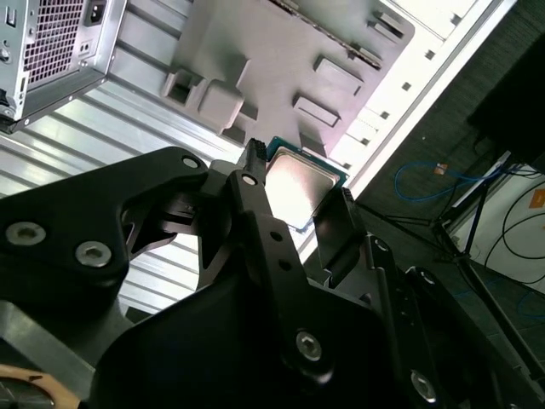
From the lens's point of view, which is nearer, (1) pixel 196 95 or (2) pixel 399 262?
(1) pixel 196 95

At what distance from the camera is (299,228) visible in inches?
6.24

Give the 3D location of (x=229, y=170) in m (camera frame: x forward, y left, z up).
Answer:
(0.123, 0.015, 0.012)

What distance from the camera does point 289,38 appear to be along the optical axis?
0.36 m

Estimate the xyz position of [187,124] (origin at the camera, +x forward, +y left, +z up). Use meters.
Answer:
(0.421, 0.105, 0.097)

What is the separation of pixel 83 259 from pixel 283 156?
0.300 ft

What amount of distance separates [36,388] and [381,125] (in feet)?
3.65

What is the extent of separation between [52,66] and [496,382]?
14.26 inches

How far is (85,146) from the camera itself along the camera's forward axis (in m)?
0.44

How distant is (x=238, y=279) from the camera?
80mm

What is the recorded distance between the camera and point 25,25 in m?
0.21

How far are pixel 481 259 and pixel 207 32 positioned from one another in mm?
1562

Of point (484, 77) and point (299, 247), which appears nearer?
point (299, 247)

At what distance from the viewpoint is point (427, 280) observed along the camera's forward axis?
11.6 centimetres

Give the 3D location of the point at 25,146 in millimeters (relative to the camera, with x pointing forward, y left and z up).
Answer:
(438, 323, 73)

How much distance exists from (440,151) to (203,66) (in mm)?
1229

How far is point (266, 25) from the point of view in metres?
0.35

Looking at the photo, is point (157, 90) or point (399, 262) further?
point (399, 262)

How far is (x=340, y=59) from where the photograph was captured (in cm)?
36.9

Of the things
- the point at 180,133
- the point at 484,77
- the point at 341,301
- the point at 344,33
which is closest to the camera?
the point at 341,301

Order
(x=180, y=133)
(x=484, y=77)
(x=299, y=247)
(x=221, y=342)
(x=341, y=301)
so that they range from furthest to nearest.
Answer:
(x=484, y=77), (x=299, y=247), (x=180, y=133), (x=341, y=301), (x=221, y=342)

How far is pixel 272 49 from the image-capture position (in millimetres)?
366

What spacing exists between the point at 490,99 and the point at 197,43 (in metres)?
1.24
